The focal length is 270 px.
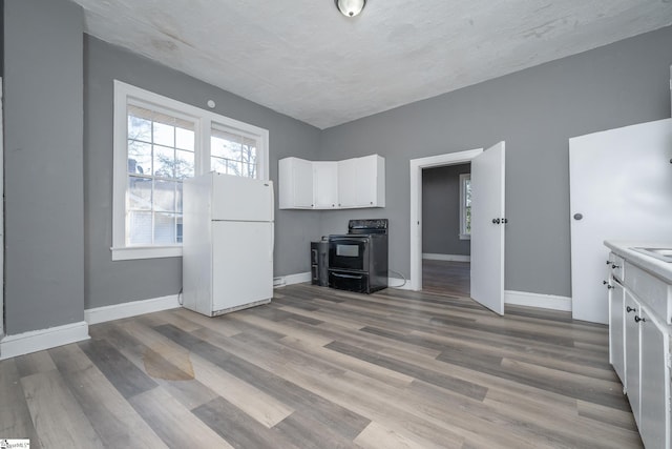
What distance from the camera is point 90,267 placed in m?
2.48

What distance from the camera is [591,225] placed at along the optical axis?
8.18 feet

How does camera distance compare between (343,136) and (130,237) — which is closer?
(130,237)

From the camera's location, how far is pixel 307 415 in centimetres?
127

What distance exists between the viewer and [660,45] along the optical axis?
2387 millimetres

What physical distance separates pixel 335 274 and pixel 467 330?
1.97m

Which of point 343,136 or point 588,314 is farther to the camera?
point 343,136

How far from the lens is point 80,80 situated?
219 cm

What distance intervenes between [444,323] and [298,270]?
98.7 inches

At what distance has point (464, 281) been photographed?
4.46 m

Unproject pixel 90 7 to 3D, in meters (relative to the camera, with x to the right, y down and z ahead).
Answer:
(-1.97, -1.74, 2.20)

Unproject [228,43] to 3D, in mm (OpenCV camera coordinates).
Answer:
(-1024, -1718, 2596)

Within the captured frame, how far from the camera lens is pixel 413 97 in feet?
12.1

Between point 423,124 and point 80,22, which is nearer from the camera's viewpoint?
point 80,22

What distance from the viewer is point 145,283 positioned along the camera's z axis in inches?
110

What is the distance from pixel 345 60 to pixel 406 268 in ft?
8.85

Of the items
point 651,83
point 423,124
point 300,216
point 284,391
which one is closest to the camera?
point 284,391

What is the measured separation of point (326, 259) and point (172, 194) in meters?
2.16

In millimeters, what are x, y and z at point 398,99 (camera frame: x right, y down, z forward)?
(860, -1721, 3758)

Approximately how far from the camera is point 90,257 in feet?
8.14

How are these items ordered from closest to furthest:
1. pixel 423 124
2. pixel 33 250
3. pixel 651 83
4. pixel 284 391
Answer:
1. pixel 284 391
2. pixel 33 250
3. pixel 651 83
4. pixel 423 124

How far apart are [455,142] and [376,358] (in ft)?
9.37

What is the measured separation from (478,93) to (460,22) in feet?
4.00
